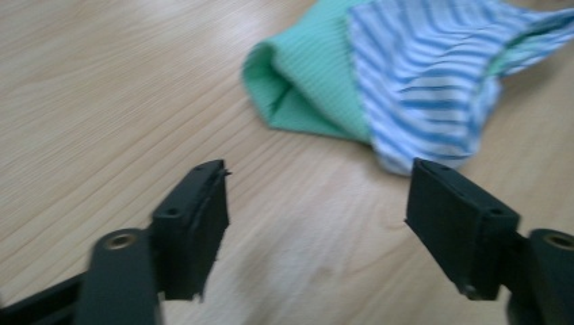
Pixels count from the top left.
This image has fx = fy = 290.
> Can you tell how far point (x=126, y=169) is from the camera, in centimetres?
Its depth is about 15.8 cm.
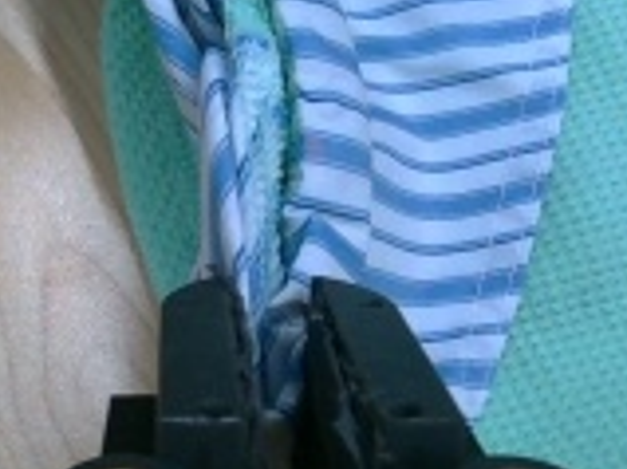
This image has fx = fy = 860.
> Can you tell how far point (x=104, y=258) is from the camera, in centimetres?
Its depth is about 14.2 cm.
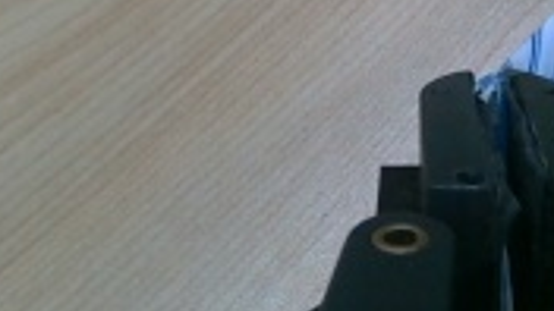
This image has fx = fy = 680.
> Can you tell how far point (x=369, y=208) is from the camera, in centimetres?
Its depth is about 14.6 cm.
